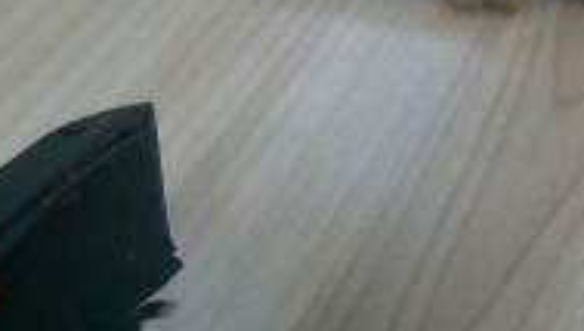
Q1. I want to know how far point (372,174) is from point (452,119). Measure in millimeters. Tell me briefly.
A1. Just about 20 mm.

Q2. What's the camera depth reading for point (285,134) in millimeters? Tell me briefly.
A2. Roughly 141 mm from the viewpoint.

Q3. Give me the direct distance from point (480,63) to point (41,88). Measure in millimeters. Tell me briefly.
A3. Roughly 97 mm in a straight line.

